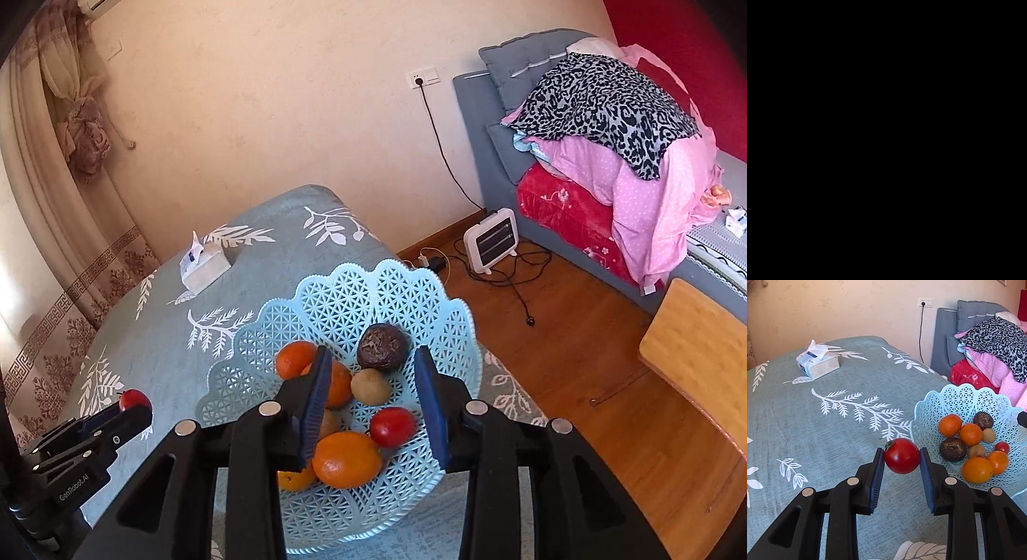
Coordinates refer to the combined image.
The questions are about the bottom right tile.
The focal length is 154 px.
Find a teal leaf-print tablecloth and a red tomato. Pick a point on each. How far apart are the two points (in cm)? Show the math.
Teal leaf-print tablecloth: pixel (778, 410), depth ≈ 26.5 cm
Red tomato: pixel (902, 455), depth ≈ 10.7 cm
Gap in the image plane ≈ 28.0 cm
Depth gap = 26.5 - 10.7 = 15.8 cm
Total distance = √(gap in the image plane² + depth gap²) = √(28.0² + 15.8²) = 32.2 cm
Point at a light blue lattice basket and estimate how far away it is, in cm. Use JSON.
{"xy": [975, 400], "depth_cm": 27.3}
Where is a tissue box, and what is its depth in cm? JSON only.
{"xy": [818, 364], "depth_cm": 34.2}
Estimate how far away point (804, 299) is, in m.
0.682
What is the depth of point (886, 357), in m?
0.463
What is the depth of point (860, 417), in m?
0.275
